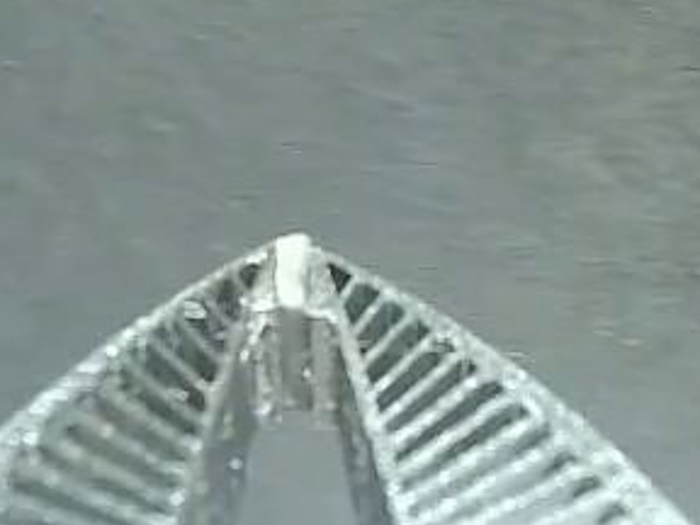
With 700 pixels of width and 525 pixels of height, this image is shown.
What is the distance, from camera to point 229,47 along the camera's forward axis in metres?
0.23

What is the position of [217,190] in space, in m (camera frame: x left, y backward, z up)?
(0.028, -0.234, 0.015)

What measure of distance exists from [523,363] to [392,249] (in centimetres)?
3.7

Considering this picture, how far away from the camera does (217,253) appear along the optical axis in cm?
23.6

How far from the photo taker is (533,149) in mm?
231

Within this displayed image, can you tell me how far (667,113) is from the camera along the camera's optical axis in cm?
22.8

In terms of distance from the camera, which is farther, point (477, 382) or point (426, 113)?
point (426, 113)

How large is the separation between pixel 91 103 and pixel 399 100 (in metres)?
0.07

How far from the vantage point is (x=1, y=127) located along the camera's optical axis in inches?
9.21

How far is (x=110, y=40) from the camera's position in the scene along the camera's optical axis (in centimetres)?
23.1

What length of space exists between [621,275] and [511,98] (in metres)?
0.04

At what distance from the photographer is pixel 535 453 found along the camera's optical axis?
0.10 metres

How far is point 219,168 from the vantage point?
0.766ft

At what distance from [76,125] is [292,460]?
84 mm

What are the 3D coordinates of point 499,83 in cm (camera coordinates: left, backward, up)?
(-3.1, -22.9, 3.7)

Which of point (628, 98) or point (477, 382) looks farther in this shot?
point (628, 98)

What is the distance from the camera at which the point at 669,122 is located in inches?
9.01

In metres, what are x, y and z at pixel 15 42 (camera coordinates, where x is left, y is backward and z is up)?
(0.070, -0.231, 0.046)

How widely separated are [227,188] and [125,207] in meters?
0.02

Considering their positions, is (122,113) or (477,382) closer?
(477,382)

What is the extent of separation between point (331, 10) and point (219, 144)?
0.121 feet
